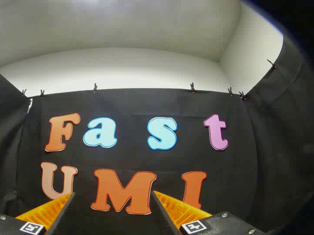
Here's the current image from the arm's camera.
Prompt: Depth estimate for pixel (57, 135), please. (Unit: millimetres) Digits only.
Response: 860

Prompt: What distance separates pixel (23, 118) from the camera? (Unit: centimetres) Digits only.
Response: 90.1

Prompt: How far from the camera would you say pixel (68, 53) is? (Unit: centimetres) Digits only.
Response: 183.8

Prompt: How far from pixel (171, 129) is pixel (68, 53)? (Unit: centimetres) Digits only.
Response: 219.6

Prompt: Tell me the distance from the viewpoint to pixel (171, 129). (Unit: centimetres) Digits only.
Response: 91.6

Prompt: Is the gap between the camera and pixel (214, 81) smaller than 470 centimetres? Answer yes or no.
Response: Yes.

